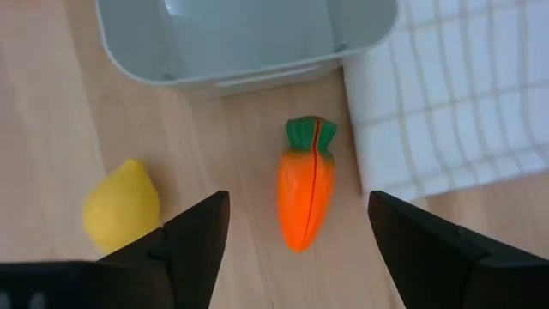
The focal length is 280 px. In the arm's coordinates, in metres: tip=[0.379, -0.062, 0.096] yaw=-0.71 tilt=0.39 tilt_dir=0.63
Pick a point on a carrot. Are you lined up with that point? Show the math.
Carrot: at (305, 171)
Spot straight below the gripper: (283, 191)
Offset right in the image ≈ 0.013 m
Offset up in the image ≈ 0.012 m
Image right, in the arm's axes = (cos(yaw), sin(yaw)) = (cos(-0.71), sin(-0.71)) = (0.758, -0.652)
Image up, in the arm's axes = (-sin(yaw), cos(yaw)) = (0.652, 0.758)
Move = offset right * image right + offset up * image up = 0.013 * (0.758, -0.652) + 0.012 * (0.652, 0.758) = (0.018, 0.001) m
Goal = tip + move = (0.379, -0.062) + (0.018, 0.001) = (0.397, -0.061) m
Distance to move = sqrt(0.018^2 + 0.001^2) = 0.018 m
Lined up (within 0.02 m)? 0.018 < 0.02, so yes
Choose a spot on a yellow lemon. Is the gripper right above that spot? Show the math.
Yellow lemon: at (121, 215)
Spot straight below the gripper: (283, 191)
Offset right in the image ≈ -0.097 m
Offset up in the image ≈ -0.013 m
Image right, in the arm's axes = (cos(yaw), sin(yaw)) = (cos(-0.71), sin(-0.71)) = (0.758, -0.652)
Image up, in the arm's axes = (-sin(yaw), cos(yaw)) = (0.652, 0.758)
Move = offset right * image right + offset up * image up = -0.097 * (0.758, -0.652) + (-0.013) * (0.652, 0.758) = (-0.082, 0.053) m
Goal = tip + move = (0.379, -0.062) + (-0.082, 0.053) = (0.297, -0.009) m
Distance to move = sqrt((-0.082)^2 + 0.053^2) = 0.098 m
Lined up (within 0.02 m)? 0.098 >= 0.02, so no
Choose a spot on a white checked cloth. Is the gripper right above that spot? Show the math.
White checked cloth: at (449, 84)
Spot straight below the gripper: (283, 191)
Offset right in the image ≈ 0.126 m
Offset up in the image ≈ 0.076 m
Image right, in the arm's axes = (cos(yaw), sin(yaw)) = (cos(-0.71), sin(-0.71)) = (0.758, -0.652)
Image up, in the arm's axes = (-sin(yaw), cos(yaw)) = (0.652, 0.758)
Move = offset right * image right + offset up * image up = 0.126 * (0.758, -0.652) + 0.076 * (0.652, 0.758) = (0.145, -0.025) m
Goal = tip + move = (0.379, -0.062) + (0.145, -0.025) = (0.524, -0.087) m
Distance to move = sqrt(0.145^2 + (-0.025)^2) = 0.147 m
Lined up (within 0.02 m)? 0.147 >= 0.02, so no
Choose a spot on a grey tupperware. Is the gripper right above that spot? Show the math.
Grey tupperware: at (235, 45)
Spot straight below the gripper: (283, 191)
Offset right in the image ≈ -0.031 m
Offset up in the image ≈ 0.102 m
Image right, in the arm's axes = (cos(yaw), sin(yaw)) = (cos(-0.71), sin(-0.71)) = (0.758, -0.652)
Image up, in the arm's axes = (-sin(yaw), cos(yaw)) = (0.652, 0.758)
Move = offset right * image right + offset up * image up = -0.031 * (0.758, -0.652) + 0.102 * (0.652, 0.758) = (0.043, 0.098) m
Goal = tip + move = (0.379, -0.062) + (0.043, 0.098) = (0.422, 0.036) m
Distance to move = sqrt(0.043^2 + 0.098^2) = 0.107 m
Lined up (within 0.02 m)? 0.107 >= 0.02, so no
